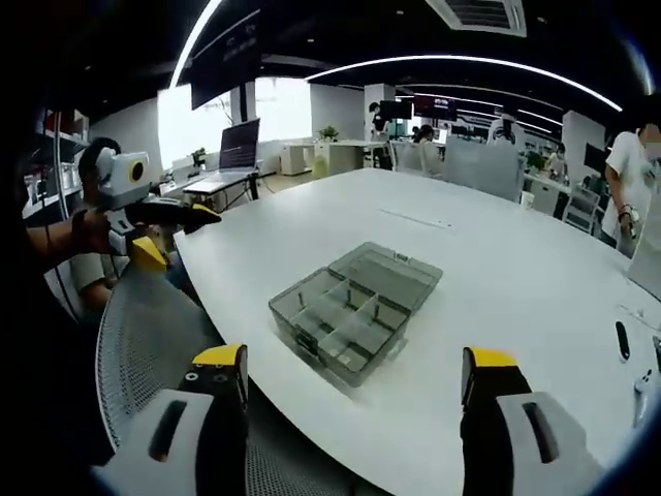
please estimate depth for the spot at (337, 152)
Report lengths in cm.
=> 431.8 cm
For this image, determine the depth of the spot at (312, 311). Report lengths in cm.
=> 33.0 cm
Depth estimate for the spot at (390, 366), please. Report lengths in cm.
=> 25.2 cm
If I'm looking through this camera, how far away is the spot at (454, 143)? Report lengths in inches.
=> 41.6 in
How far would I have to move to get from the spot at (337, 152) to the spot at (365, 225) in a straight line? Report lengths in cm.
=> 423.8 cm
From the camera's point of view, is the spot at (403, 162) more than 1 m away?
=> Yes
